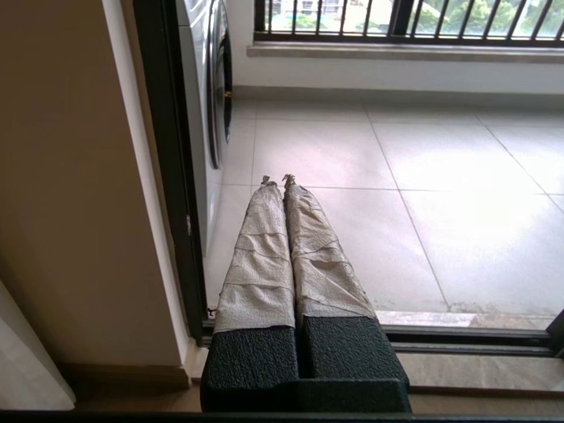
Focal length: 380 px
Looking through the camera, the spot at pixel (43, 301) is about 0.62 m away.
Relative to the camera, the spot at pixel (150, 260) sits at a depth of 0.58 m.
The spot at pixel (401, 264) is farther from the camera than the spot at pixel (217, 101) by 0.20 m.
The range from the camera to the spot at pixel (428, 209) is 1.47 m.
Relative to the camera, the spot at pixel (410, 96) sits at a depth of 2.12 m.
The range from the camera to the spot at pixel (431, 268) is 1.25 m.
